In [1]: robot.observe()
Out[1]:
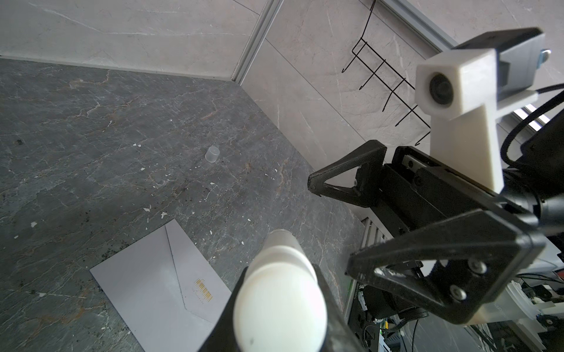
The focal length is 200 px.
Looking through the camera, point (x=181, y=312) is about 256 mm away.
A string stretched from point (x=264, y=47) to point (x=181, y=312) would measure 781 mm.
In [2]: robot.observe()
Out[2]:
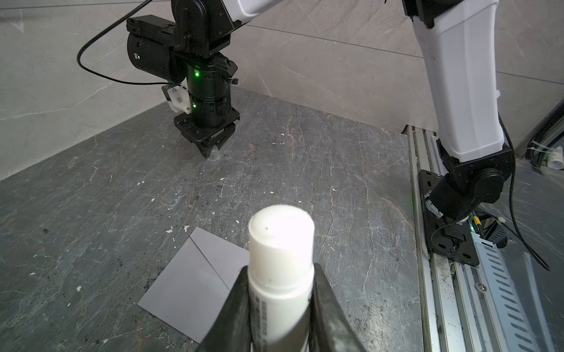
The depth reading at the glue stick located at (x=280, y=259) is 62 mm.
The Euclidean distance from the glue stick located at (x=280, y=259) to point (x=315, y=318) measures 28 mm.
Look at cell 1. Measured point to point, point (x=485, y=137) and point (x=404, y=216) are 80 mm apart.
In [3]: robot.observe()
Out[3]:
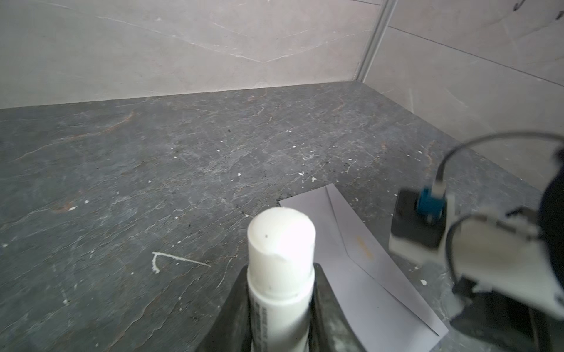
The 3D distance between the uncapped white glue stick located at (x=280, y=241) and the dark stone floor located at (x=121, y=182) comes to 328 mm.
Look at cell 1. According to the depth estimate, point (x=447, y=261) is 114 mm from the camera.
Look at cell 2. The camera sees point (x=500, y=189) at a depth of 282 mm.
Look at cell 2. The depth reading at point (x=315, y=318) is 70 mm.
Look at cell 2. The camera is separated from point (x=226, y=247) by 297 mm.
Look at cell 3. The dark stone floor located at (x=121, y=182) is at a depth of 289 mm.
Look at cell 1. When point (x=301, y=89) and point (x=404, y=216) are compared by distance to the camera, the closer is point (x=404, y=216).
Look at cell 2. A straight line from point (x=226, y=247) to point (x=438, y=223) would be 363 mm long.
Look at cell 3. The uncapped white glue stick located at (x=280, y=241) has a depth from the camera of 60 mm.
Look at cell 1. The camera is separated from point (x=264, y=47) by 751 mm.
